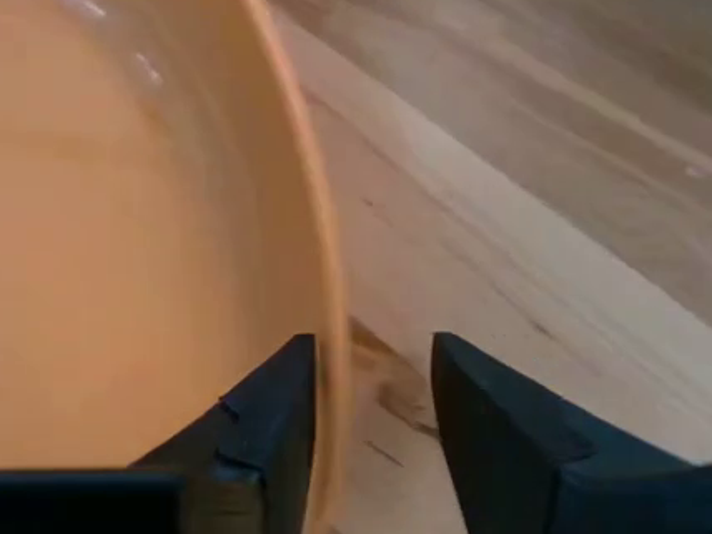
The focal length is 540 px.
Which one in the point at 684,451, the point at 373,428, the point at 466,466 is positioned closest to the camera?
the point at 466,466

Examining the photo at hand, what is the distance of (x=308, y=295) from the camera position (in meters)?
0.12

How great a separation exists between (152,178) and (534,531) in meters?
0.12

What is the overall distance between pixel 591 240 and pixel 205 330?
92 mm

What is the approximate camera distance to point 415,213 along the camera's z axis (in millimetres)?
121

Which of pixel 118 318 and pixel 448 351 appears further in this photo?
pixel 118 318

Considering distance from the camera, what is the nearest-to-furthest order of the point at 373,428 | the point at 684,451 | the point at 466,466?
the point at 466,466 < the point at 684,451 < the point at 373,428

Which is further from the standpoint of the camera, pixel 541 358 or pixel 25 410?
pixel 25 410

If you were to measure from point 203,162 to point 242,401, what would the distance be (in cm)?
7.6

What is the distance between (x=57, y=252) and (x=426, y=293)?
0.331 feet

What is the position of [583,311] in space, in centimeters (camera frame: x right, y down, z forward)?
(4.7, 0.9, 11.4)

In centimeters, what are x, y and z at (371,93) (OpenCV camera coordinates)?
(0.3, -3.8, 12.0)

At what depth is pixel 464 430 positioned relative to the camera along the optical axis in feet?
0.29

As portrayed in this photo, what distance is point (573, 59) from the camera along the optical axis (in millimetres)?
106

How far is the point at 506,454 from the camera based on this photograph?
0.07 meters

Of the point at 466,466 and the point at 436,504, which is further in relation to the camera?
the point at 436,504

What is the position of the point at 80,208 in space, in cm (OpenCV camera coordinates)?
(-7.4, -1.6, 14.1)

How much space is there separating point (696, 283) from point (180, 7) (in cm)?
12.5

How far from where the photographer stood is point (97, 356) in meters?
0.14

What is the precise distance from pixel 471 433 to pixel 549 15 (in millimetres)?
80

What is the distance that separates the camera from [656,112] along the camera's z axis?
10.4cm

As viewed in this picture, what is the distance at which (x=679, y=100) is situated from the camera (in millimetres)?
102

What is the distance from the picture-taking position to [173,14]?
0.12 m
